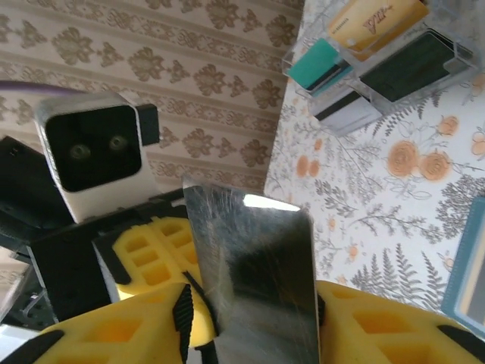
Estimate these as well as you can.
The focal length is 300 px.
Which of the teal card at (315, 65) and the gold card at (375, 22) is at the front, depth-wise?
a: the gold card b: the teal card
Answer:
a
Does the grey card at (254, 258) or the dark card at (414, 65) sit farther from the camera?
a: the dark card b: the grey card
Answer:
a
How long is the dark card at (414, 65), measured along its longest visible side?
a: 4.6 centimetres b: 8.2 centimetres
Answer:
b
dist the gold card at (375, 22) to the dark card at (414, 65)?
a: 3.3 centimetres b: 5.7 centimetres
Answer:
b
